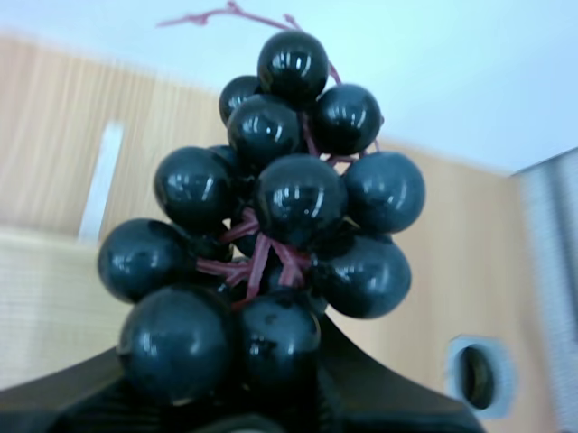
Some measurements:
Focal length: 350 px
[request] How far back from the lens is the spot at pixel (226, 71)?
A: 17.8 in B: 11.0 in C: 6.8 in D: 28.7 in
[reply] B
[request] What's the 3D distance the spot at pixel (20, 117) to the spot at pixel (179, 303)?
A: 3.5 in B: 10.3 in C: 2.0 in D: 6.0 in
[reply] B
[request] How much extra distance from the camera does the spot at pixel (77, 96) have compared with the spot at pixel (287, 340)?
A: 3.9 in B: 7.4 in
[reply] B
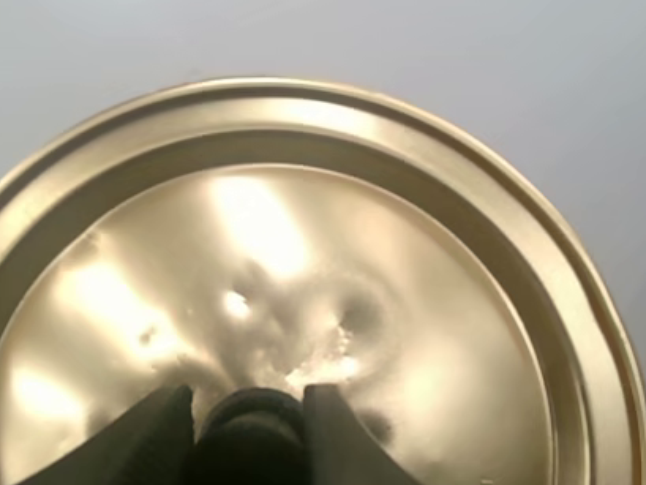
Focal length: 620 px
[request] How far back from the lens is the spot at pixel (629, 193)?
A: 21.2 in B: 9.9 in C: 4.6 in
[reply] A
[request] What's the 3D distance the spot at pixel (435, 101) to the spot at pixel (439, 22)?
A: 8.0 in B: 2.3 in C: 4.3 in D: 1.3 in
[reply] B
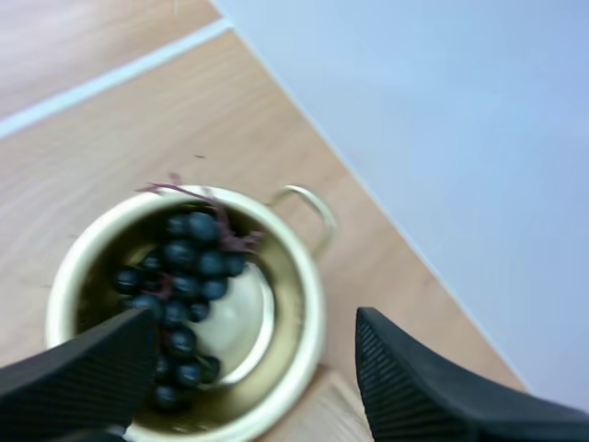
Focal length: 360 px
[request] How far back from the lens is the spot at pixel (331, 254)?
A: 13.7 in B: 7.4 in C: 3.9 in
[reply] A
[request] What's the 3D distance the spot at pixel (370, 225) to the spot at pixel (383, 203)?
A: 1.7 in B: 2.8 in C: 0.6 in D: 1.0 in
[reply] D
